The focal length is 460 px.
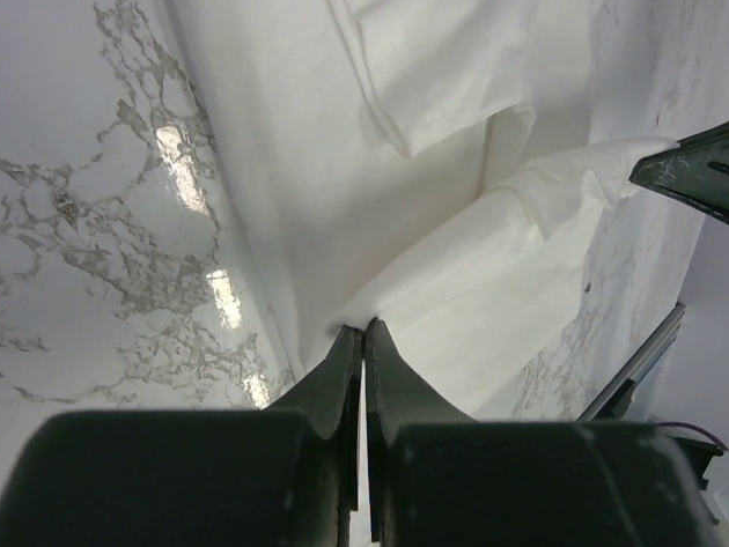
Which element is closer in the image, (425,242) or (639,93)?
(425,242)

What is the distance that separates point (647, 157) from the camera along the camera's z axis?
24.7 cm

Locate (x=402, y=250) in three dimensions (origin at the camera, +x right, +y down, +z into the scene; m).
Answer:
(0.018, -0.011, 0.218)

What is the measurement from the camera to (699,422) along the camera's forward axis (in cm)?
83.8

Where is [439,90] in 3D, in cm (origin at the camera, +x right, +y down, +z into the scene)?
(2.9, -7.0, 17.4)

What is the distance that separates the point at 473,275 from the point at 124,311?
0.12 m

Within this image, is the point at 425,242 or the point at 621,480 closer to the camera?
the point at 621,480

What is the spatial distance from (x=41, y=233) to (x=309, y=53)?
0.318 feet

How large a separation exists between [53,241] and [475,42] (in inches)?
6.33

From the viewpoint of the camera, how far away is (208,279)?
0.512ft

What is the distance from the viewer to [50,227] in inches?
4.72

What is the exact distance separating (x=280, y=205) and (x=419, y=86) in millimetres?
70

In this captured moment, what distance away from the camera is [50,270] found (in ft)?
0.41

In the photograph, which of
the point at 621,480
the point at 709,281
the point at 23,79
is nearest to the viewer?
the point at 621,480

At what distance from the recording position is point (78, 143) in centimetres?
11.7

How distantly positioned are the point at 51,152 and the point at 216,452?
0.12 metres

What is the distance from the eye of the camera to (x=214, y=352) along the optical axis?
0.17 meters

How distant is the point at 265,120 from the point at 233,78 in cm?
1.7

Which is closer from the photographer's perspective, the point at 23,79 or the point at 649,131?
the point at 23,79

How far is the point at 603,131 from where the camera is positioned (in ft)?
1.04

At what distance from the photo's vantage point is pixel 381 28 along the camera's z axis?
0.16m

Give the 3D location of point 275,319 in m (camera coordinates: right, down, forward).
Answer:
(-0.035, 0.019, 0.182)

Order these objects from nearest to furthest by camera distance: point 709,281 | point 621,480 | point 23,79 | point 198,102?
point 621,480, point 23,79, point 198,102, point 709,281
